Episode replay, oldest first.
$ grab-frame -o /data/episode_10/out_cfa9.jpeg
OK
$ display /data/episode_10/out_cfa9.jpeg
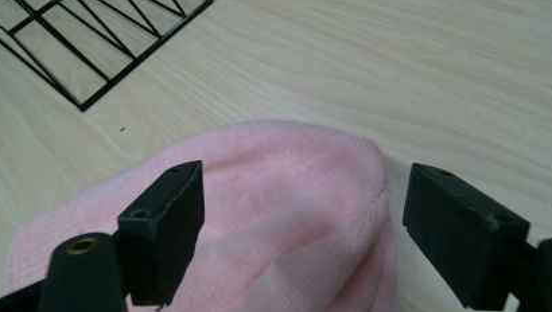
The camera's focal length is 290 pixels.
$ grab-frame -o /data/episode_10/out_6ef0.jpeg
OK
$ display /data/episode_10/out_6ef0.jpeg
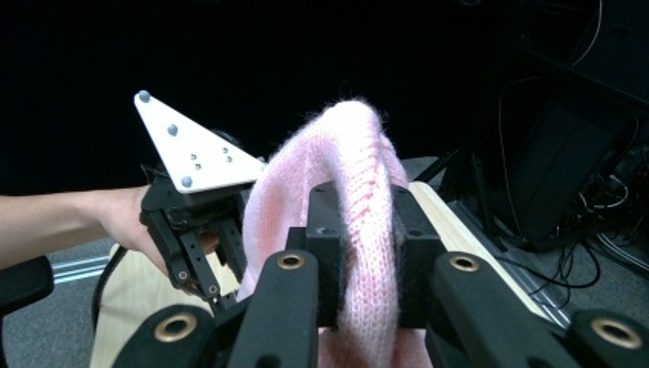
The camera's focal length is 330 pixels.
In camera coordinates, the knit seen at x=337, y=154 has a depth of 9.4 centimetres.
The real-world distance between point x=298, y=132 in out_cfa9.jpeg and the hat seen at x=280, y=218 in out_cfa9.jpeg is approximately 4.7 centimetres.
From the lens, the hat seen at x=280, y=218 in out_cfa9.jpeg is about 14.4 centimetres away.
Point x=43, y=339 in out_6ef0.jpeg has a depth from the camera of 104.3 centimetres.
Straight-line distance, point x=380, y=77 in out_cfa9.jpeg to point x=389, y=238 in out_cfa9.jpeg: 11.7 centimetres.
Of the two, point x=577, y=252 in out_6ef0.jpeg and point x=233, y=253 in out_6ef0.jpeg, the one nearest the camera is point x=233, y=253 in out_6ef0.jpeg.
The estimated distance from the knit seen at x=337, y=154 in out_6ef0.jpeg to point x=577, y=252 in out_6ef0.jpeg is 188.3 centimetres.
